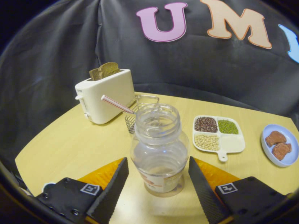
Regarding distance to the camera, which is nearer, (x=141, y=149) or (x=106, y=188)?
(x=106, y=188)

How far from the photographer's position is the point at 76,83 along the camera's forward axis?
2.570 feet

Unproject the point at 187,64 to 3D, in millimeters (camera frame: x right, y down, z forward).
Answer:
(201, -305, 579)

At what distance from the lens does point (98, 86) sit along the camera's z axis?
0.347 m

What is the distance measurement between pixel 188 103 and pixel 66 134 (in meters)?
0.518

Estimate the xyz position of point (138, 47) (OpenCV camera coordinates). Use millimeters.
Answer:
(-82, -488, 673)

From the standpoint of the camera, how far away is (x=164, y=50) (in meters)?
0.599

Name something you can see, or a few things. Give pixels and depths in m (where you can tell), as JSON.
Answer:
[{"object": "wire basket", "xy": [131, 118]}, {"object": "table", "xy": [72, 146], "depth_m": 0.314}]

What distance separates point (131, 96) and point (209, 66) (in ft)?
1.418

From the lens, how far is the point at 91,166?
0.804ft

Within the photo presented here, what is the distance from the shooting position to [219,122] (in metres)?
0.307

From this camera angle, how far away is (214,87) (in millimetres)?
568

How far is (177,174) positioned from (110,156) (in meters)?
0.214

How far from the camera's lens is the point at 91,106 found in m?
0.365

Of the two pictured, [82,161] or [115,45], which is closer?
[82,161]

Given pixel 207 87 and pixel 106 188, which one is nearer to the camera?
pixel 106 188

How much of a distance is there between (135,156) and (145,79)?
773 mm

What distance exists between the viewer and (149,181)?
0.125 m
